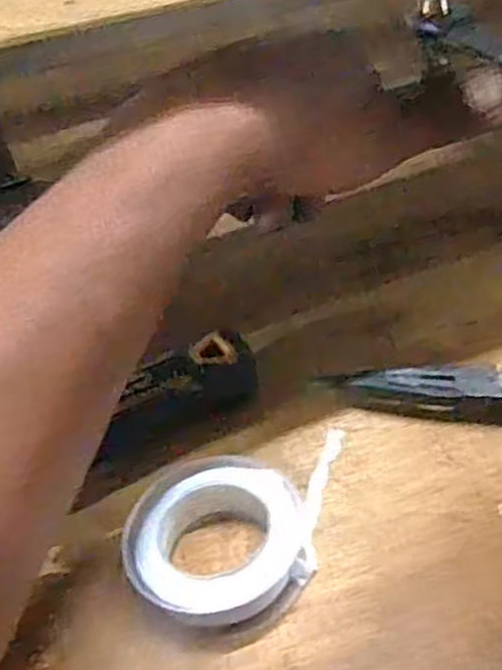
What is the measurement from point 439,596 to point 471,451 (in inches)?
2.60

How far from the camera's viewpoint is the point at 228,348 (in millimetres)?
331

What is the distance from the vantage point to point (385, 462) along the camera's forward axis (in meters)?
0.303

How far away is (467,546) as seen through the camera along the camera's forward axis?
0.884 ft

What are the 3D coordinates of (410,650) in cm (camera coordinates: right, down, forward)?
(5.0, 9.9, 24.3)

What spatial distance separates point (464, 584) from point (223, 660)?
83mm

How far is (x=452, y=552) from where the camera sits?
0.880 feet

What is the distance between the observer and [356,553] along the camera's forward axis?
272mm

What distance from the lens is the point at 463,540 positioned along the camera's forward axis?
0.272 metres

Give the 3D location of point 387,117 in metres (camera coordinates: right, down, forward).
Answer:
(0.062, -0.099, 0.340)

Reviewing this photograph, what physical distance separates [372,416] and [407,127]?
0.130m

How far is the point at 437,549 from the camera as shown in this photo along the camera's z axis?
27.0cm

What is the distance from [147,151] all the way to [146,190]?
0.048 ft

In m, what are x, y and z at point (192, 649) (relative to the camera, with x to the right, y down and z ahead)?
(-0.018, 0.102, 0.256)

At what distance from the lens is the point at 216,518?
0.975 feet

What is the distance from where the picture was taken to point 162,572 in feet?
0.857
